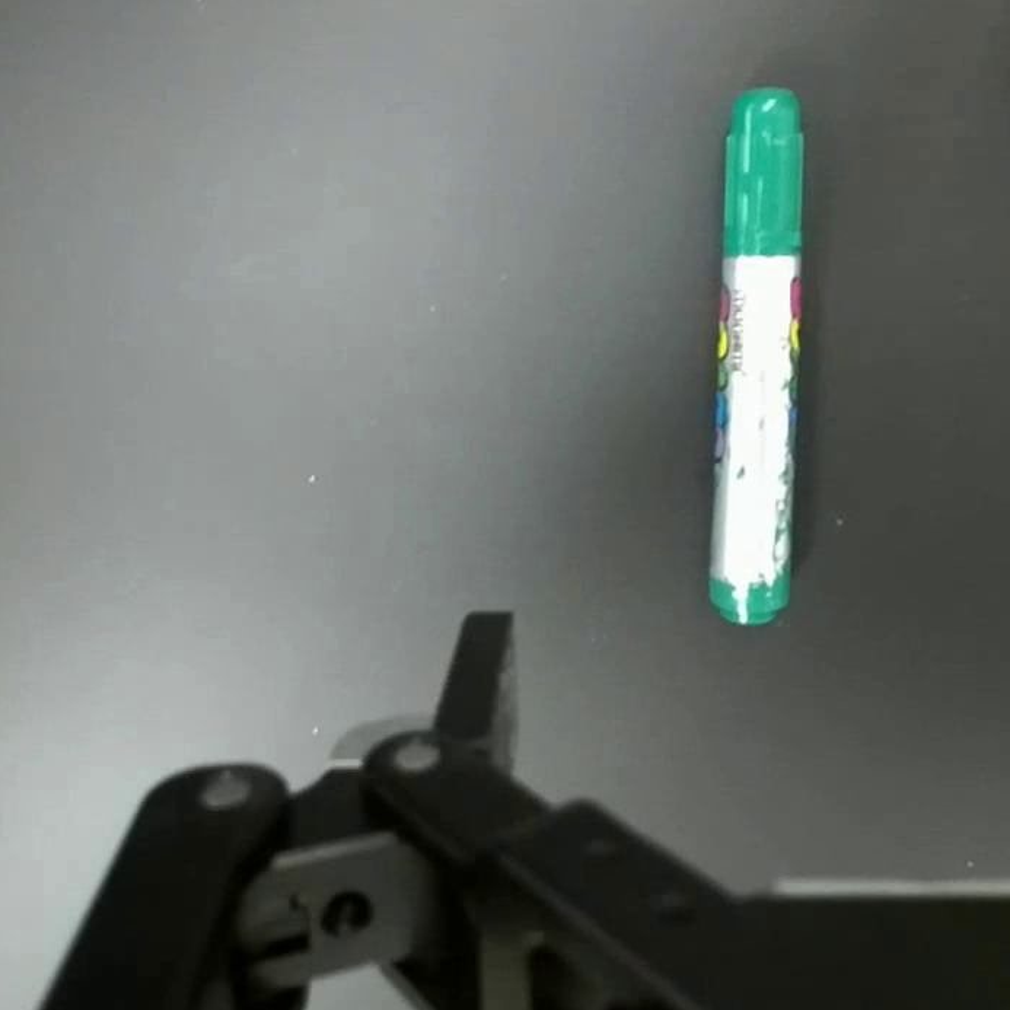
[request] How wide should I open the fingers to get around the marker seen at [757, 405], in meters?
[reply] 0.018 m.
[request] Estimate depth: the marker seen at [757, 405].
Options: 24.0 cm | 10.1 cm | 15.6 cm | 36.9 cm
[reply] 24.0 cm
